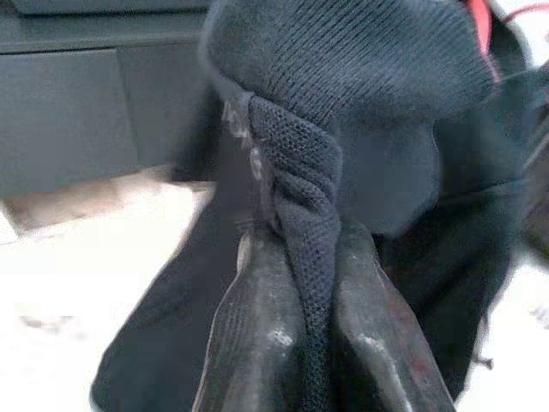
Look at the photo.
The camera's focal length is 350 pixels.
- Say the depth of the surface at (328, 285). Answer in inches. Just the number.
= 2.5
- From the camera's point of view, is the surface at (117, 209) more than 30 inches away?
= yes
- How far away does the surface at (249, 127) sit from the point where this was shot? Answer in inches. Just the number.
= 2.8
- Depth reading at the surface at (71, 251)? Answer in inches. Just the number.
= 36.7
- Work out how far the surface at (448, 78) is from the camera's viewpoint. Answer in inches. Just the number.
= 3.1
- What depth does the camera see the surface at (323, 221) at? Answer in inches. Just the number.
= 2.6
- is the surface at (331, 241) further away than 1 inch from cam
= yes
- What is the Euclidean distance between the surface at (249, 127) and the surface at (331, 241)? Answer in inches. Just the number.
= 1.1
